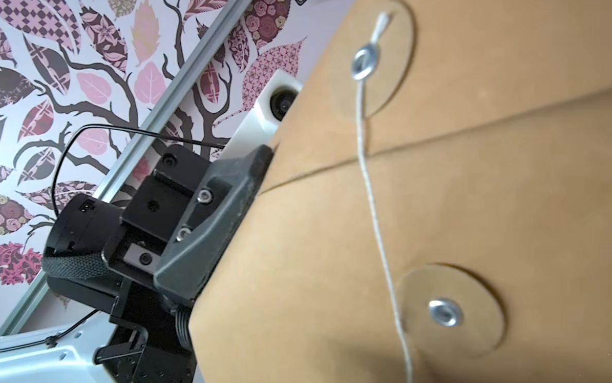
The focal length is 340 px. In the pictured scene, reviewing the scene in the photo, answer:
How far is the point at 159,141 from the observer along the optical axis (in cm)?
64.1

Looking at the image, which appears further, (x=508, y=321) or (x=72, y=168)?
(x=72, y=168)

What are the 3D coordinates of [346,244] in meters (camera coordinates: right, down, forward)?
(0.010, 0.013, 0.090)

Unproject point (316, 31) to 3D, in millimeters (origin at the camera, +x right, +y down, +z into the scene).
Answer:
(19, -288, 688)

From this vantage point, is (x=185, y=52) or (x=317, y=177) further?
(x=185, y=52)

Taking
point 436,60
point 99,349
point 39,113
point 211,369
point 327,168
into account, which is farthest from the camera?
point 39,113

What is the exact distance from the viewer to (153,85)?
621 millimetres

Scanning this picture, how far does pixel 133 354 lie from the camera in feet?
0.783

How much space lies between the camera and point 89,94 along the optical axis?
59.5 centimetres

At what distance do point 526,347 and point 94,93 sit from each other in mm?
698

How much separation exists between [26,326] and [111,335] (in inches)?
21.38

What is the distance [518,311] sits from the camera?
67 mm

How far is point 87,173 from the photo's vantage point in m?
0.616

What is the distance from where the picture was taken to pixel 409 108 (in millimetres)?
68

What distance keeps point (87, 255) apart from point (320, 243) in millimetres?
176

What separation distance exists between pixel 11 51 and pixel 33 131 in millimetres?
119

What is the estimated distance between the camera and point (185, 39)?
0.623 metres

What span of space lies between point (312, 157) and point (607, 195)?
0.191ft

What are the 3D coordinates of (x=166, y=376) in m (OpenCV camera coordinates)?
(-0.102, 0.126, 0.241)

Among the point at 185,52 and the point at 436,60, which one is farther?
the point at 185,52

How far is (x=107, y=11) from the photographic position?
58.2 cm

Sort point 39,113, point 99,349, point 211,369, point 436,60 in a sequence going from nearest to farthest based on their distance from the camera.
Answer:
point 436,60 → point 211,369 → point 99,349 → point 39,113

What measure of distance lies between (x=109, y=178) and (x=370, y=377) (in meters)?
0.628
